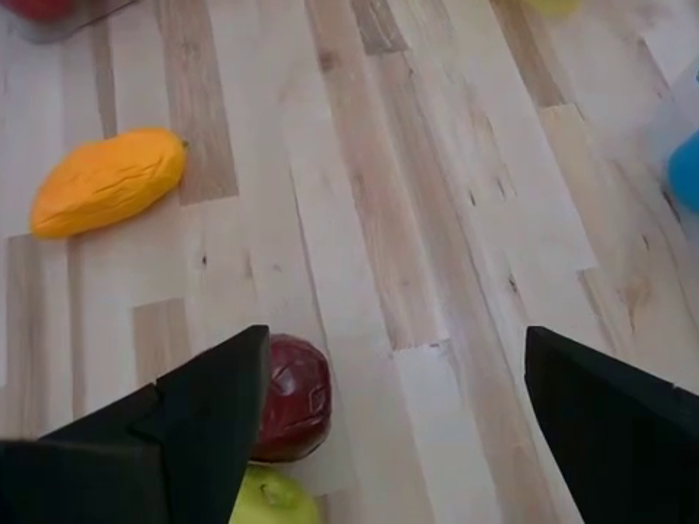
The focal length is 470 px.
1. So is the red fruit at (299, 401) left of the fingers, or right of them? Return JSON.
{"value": "left"}
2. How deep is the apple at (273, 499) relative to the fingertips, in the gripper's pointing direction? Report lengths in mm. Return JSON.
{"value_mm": 100}
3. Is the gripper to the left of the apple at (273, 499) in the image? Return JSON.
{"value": false}
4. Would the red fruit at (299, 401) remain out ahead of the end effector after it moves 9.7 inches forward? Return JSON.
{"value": false}
